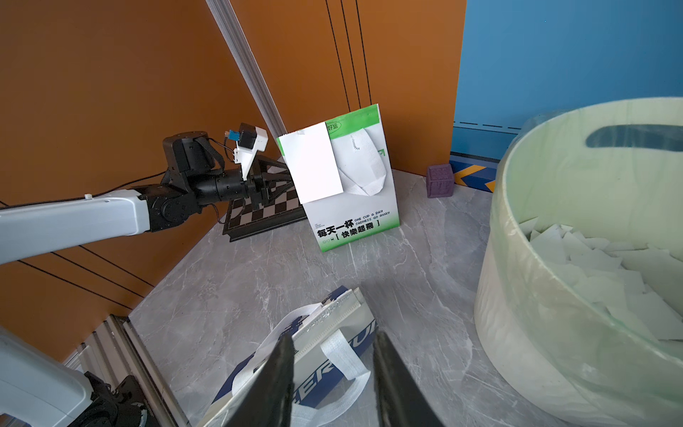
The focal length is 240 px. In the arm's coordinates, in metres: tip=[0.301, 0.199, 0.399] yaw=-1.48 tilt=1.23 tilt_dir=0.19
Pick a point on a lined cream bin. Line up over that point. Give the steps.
Lined cream bin: pixel (603, 377)
Where the gripper would land: (400, 421)
Offset right in the picture: about 0.151 m
Offset up in the picture: about 0.005 m
Picture right, in the arm's axes = (cos(yaw), sin(yaw)) = (cos(-1.48), sin(-1.48)) = (0.091, -0.996)
Picture up, in the arm's axes = (-sin(yaw), cos(yaw)) = (0.996, 0.091)
Move = offset right * picture right + offset up * picture up = 0.151 * (0.091, -0.996) + 0.005 * (0.996, 0.091) = (0.019, -0.150) m
Goal = tip + move = (0.301, 0.199) + (0.019, -0.150) = (0.320, 0.049) m
Distance to move = sqrt(0.019^2 + (-0.150)^2) = 0.151 m
Already lined up (within 0.02 m)? 0.151 >= 0.02, so no
